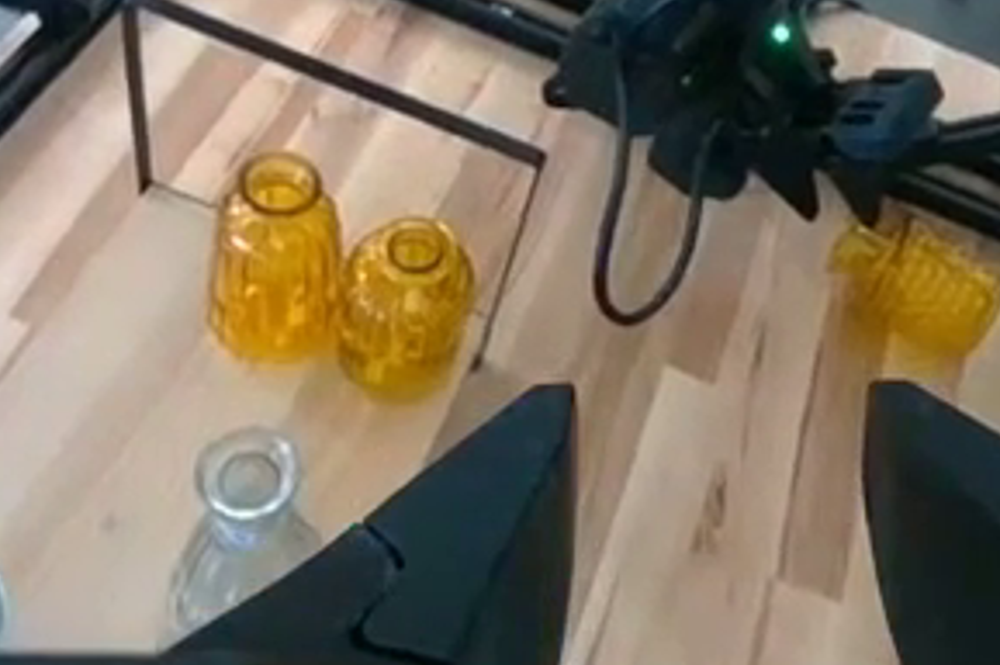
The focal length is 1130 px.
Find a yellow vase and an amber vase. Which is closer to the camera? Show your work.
Yellow vase: pixel (275, 254), depth ≈ 49.7 cm
Amber vase: pixel (922, 285), depth ≈ 69.9 cm
Compare the depths: 49.7 < 69.9
Closer to the camera: yellow vase
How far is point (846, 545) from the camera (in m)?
0.629
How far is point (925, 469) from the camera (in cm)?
8.8
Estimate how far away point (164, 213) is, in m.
0.597
